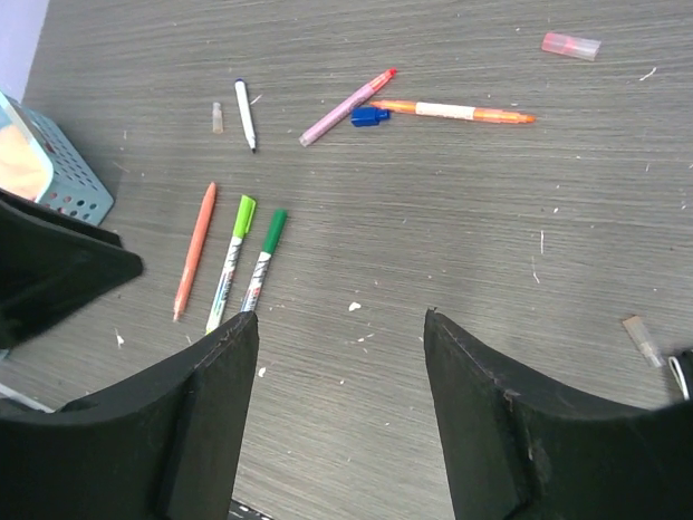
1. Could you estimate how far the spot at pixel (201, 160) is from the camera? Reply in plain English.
The camera sees the spot at pixel (201, 160) at a depth of 18.4 in.
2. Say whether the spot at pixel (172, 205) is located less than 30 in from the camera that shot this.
Yes
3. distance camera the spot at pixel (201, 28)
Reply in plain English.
The range from the camera to the spot at pixel (201, 28) is 19.7 in.
